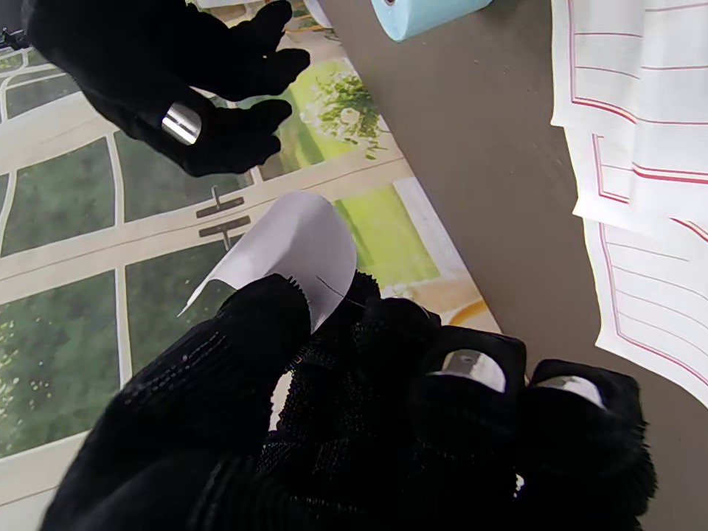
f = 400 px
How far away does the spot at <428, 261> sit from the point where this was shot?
20.2 inches

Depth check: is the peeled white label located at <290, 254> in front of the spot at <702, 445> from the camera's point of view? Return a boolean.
true

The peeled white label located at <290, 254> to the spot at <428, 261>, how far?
16.7 inches

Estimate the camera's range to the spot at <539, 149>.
11.1 inches

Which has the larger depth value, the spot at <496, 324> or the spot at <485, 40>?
the spot at <496, 324>

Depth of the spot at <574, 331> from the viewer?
12.5 inches

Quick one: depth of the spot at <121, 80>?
8.1 inches

